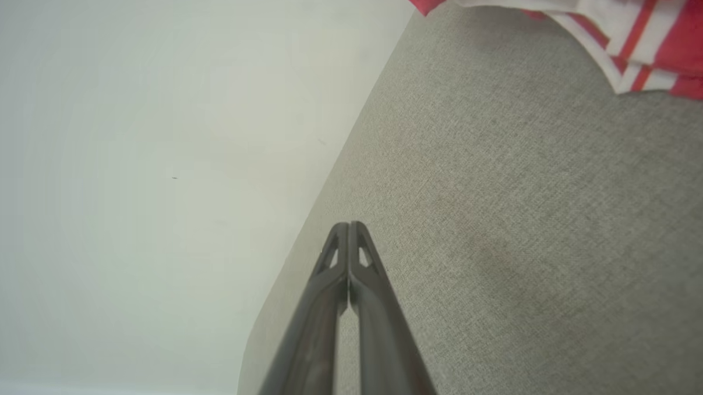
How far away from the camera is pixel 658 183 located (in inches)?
3.84

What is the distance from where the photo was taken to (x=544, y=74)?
157 millimetres

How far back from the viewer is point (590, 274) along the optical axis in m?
0.106

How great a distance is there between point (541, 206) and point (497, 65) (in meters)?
0.115

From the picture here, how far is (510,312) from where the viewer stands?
127mm

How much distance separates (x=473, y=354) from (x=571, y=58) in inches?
6.31

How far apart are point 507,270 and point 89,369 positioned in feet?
3.693

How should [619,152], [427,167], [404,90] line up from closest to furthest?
1. [619,152]
2. [427,167]
3. [404,90]

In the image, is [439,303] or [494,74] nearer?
[439,303]

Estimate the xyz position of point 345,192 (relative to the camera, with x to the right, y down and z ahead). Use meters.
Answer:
(-0.009, -0.006, 0.385)

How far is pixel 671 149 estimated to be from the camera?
9.7 centimetres

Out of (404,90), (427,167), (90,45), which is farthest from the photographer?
(90,45)

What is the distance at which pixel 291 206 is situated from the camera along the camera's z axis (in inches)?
25.18

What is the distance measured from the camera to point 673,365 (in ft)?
0.254

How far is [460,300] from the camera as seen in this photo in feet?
0.500

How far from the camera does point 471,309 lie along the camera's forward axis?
14.5 cm

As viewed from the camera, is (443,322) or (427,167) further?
(427,167)

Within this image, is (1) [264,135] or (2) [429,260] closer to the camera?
(2) [429,260]

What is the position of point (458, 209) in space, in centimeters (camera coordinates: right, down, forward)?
(6.7, 0.8, 17.8)

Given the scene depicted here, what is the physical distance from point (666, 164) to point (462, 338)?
0.114 meters

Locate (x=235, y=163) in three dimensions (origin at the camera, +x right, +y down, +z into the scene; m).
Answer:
(-0.222, -0.065, 0.559)

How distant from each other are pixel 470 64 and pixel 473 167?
99 millimetres

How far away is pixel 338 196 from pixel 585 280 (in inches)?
12.41
